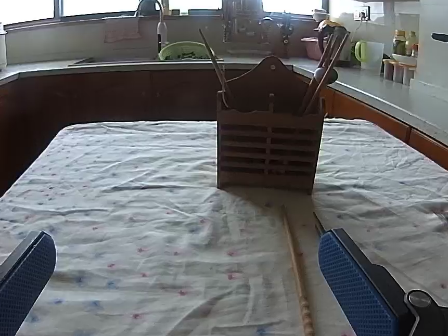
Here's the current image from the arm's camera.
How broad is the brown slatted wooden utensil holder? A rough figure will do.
I'd say 14 cm.
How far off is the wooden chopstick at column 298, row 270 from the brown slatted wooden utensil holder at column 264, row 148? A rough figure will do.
I'd say 19 cm.
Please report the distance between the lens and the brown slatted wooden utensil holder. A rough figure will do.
I'd estimate 44 cm.
